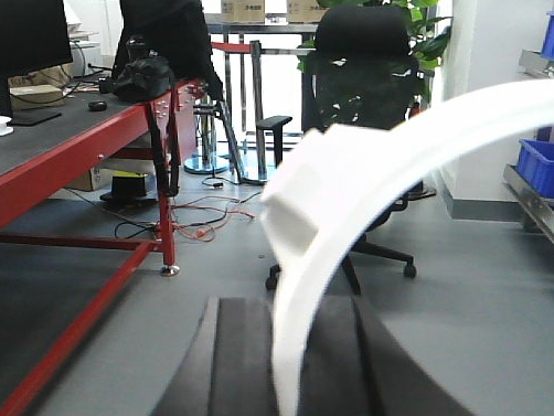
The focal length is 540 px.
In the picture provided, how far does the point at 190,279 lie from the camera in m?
2.277

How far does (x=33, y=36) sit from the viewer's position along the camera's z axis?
170.6cm

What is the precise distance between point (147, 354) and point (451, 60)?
2085 millimetres

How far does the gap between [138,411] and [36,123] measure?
0.914 m

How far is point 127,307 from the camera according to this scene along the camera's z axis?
6.907ft

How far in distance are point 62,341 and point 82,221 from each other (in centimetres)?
120.7

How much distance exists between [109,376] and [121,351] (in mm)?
119

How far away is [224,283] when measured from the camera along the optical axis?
223.9 centimetres

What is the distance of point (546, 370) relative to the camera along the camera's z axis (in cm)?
171.3

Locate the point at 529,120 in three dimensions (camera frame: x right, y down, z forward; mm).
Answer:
(39, -13, 83)

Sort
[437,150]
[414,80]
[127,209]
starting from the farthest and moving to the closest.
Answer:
1. [127,209]
2. [414,80]
3. [437,150]

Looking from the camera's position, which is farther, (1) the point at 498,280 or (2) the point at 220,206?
(2) the point at 220,206

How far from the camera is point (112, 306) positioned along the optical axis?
211.6 centimetres

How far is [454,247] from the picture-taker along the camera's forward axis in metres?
2.465

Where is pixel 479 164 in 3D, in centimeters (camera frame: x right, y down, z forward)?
(97.1, -20.7, 261.8)

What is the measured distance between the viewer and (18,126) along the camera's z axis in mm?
1677

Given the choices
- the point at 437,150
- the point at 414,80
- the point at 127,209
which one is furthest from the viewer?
the point at 127,209

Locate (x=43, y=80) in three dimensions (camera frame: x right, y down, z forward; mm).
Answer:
(-872, -480, 2065)

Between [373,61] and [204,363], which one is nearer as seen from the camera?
[204,363]

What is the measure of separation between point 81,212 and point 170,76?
115.2cm

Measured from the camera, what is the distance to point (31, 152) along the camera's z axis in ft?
4.690

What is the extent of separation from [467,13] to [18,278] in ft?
7.538

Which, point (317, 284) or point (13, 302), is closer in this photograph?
point (317, 284)
